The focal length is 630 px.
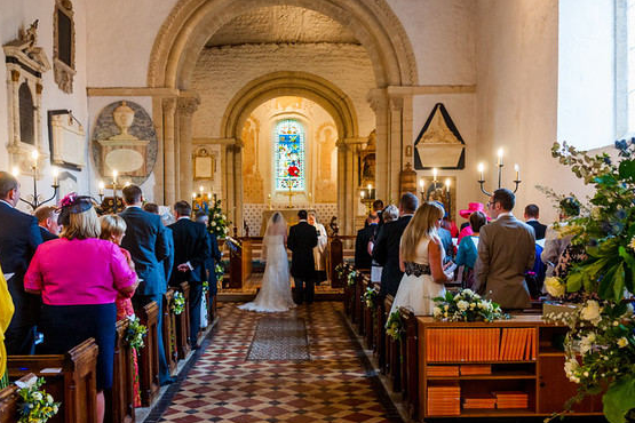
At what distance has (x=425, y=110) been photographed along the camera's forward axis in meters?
13.2

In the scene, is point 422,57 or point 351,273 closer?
point 351,273

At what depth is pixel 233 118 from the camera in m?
21.2

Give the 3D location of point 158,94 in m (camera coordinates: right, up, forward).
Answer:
(-3.27, 2.40, 13.06)

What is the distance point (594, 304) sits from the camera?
2.34 m

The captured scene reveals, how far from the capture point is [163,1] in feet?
43.0

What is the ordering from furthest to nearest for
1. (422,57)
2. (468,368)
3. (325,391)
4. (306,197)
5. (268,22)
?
(306,197), (268,22), (422,57), (325,391), (468,368)

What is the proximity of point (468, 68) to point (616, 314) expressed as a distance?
37.5ft

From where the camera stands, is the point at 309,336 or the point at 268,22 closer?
the point at 309,336

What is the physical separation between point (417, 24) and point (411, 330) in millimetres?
9539

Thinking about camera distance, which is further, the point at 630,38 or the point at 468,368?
the point at 630,38

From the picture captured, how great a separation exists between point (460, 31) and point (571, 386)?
32.1 ft

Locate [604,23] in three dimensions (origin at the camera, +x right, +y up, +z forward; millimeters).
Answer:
(3880, 2535, 8807)

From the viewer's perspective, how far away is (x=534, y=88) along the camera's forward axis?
9868mm

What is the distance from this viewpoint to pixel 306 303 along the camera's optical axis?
1206cm

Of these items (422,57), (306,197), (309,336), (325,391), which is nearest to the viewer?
(325,391)

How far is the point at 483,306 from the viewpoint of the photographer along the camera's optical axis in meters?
4.82

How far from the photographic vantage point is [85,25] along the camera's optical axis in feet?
42.5

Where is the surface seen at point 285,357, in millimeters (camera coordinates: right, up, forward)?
(-379, -1721, 7365)

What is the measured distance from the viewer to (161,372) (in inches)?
241

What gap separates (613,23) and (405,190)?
5137 mm

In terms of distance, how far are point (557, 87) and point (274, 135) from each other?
17.6 m

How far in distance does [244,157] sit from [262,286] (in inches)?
556
